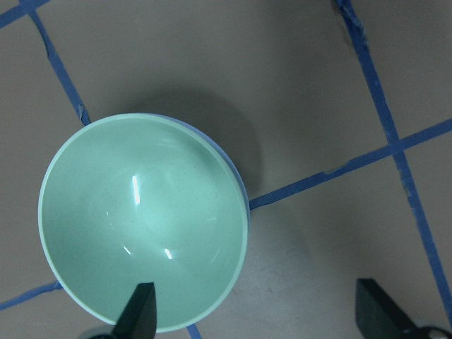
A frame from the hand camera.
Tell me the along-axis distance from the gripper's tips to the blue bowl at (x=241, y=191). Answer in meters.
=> 0.069 m.
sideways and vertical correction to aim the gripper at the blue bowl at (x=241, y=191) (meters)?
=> Left by 0.003 m, up by 0.036 m.
